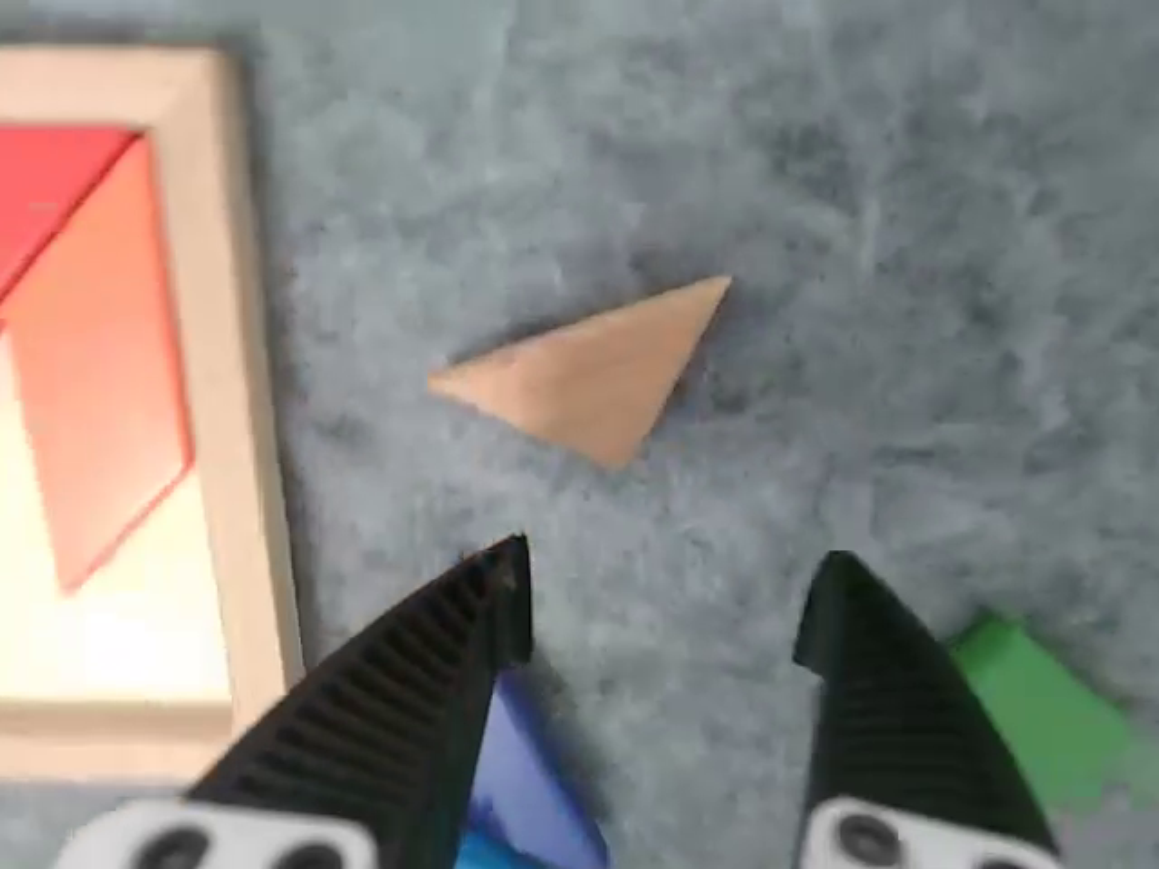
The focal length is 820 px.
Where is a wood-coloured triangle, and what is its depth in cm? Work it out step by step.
Location: (589, 372)
Edge pixels: (576, 322), (623, 463)
Apparent size = sqrt((623 - 576)^2 + (463 - 322)^2) = 149 px
Real size ≈ 2.3 cm
Depth = focal length * real size / apparent size = 820 * 2.3 / 149 = 12.7 cm
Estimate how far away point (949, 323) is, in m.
0.125
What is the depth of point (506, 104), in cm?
11.8
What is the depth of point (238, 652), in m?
0.143
